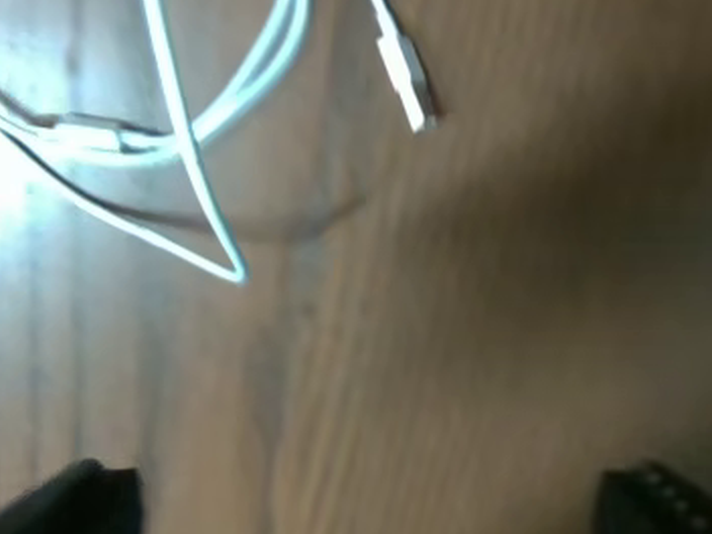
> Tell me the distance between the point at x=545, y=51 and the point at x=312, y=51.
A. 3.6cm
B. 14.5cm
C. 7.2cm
C
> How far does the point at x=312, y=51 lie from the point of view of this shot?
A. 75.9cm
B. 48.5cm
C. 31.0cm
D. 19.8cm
D
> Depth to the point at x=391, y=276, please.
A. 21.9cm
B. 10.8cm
A
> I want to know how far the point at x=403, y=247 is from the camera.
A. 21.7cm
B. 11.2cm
A
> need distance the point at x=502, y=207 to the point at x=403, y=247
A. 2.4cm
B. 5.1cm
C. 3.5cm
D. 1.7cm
C
